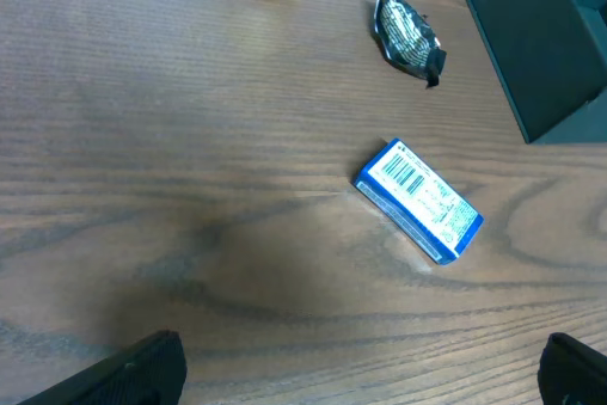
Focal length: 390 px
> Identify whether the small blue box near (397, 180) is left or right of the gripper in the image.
right
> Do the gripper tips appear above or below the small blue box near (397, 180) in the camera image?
below
